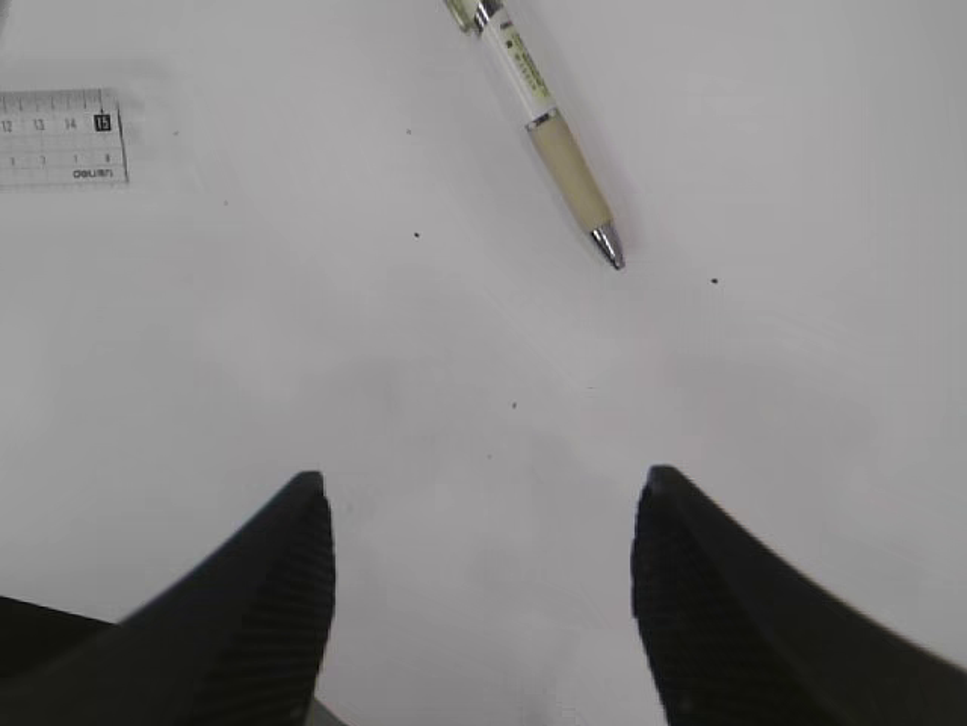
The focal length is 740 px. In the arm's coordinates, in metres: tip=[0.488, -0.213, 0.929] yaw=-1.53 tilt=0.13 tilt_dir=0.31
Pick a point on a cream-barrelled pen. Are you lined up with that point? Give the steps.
Cream-barrelled pen: at (552, 147)
Going straight down, the gripper lands at: (486, 290)
Gap right in the image ~ 0.020 m
Gap up in the image ~ 0.047 m
Image right, in the arm's axes = (cos(yaw), sin(yaw)) = (cos(-1.53), sin(-1.53)) = (0.041, -0.999)
Image up, in the arm's axes = (-sin(yaw), cos(yaw)) = (0.999, 0.041)
Move = gap right * image right + gap up * image up = 0.020 * (0.041, -0.999) + 0.047 * (0.999, 0.041) = (0.048, -0.018) m
Target = tip + move = (0.488, -0.213) + (0.048, -0.018) = (0.536, -0.231) m
Distance to move = sqrt(0.048**2 + (-0.018)**2) = 0.051 m
Lined up (within 0.02 m)? 0.051 >= 0.02, so no
